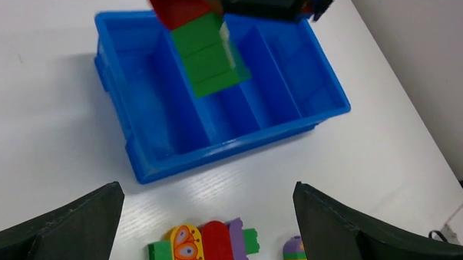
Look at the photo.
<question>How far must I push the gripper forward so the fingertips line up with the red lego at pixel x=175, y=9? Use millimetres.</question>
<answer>109 mm</answer>
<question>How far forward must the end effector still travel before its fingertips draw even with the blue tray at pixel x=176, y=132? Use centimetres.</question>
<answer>21.2 cm</answer>
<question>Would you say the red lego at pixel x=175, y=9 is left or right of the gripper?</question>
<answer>left</answer>
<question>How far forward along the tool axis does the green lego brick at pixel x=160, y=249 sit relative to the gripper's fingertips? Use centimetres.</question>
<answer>5.1 cm</answer>
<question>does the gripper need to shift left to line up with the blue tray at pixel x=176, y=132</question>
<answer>yes</answer>
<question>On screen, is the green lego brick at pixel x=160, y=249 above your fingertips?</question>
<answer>no</answer>
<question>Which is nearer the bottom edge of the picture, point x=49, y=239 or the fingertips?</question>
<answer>point x=49, y=239</answer>
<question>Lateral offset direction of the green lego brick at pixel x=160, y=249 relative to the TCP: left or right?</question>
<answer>left</answer>
